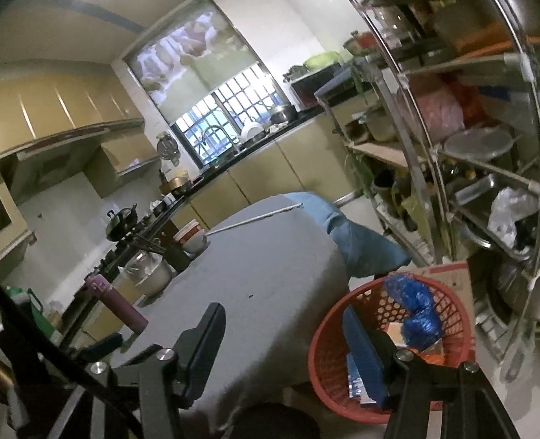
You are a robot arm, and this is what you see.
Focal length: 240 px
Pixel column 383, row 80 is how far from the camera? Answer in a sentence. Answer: The z-distance from the camera to pixel column 383, row 80 is 0.45 m.
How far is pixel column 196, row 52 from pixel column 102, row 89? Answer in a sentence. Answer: The segment joining pixel column 196, row 52 and pixel column 102, row 89 has a length of 1.00 m.
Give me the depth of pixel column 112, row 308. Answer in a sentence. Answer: Relative to the camera, pixel column 112, row 308 sits at a depth of 0.59 m.
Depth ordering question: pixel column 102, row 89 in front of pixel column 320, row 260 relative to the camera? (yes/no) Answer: No.
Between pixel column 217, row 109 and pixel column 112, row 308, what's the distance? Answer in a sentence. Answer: A string stretched from pixel column 217, row 109 to pixel column 112, row 308 would measure 2.31 m.
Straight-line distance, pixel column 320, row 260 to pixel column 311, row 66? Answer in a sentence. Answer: The real-world distance between pixel column 320, row 260 and pixel column 311, row 66 is approximately 1.87 m.
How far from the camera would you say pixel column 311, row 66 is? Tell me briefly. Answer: Pixel column 311, row 66 sits 1.70 m from the camera.
